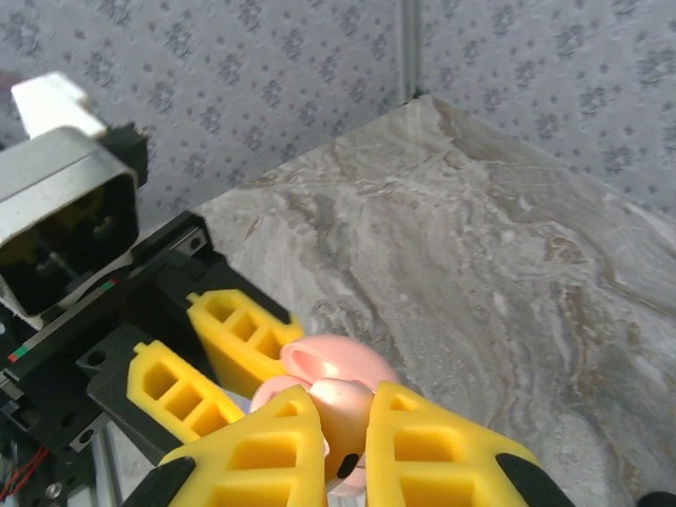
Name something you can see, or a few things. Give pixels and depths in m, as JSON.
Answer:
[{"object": "case", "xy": [334, 365], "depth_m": 0.136}]

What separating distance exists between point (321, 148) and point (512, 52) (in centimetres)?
34.6

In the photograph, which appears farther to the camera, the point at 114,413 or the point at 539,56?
the point at 539,56

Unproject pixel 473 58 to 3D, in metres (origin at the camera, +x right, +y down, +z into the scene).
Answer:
(0.232, -0.337, 0.707)

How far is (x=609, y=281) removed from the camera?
48.7 cm

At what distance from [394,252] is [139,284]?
0.44 meters

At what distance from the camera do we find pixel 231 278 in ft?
0.54

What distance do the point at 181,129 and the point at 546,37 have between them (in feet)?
1.87

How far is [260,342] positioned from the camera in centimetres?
15.4

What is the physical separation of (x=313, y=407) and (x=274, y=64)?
0.71m

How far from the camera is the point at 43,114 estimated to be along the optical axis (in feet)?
0.42

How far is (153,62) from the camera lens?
595 millimetres

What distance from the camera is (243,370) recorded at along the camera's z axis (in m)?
0.16

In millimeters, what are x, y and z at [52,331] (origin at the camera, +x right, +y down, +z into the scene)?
(-99, 27, 141)

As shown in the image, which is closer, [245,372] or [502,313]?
[245,372]

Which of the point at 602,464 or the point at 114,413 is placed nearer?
the point at 114,413

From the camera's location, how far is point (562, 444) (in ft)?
1.25

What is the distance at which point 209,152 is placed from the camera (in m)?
0.72
